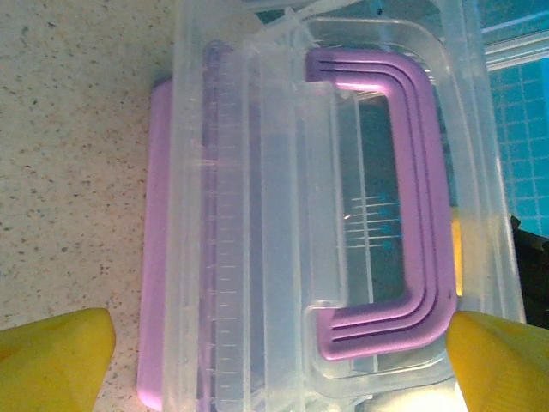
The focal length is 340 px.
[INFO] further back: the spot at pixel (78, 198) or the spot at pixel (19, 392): spot at pixel (78, 198)
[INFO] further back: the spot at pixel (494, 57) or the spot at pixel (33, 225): spot at pixel (494, 57)
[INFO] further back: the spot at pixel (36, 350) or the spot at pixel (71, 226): spot at pixel (71, 226)
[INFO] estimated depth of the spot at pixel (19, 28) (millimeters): 183
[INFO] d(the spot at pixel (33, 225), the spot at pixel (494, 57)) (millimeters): 786
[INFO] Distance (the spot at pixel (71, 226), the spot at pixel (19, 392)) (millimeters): 158
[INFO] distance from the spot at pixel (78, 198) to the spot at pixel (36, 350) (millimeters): 159
